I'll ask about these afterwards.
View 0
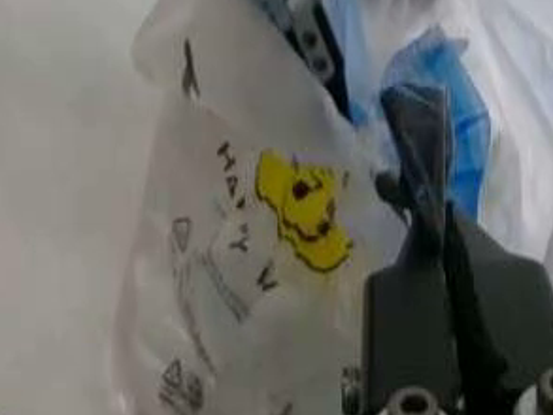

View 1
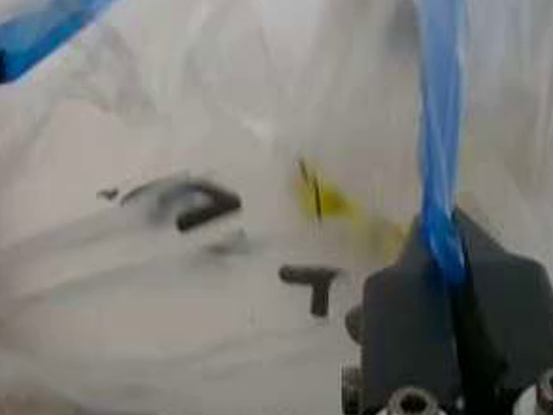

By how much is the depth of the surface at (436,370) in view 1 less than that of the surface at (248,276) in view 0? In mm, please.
407

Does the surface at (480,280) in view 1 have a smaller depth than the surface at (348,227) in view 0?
yes

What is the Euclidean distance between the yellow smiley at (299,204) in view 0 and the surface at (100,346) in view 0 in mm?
251

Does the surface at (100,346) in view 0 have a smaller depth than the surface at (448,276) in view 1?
no

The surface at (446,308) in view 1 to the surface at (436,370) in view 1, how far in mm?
15

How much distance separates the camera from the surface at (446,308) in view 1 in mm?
106

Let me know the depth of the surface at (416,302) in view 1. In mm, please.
109

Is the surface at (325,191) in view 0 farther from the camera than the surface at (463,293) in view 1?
yes

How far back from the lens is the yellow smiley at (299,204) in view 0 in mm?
478

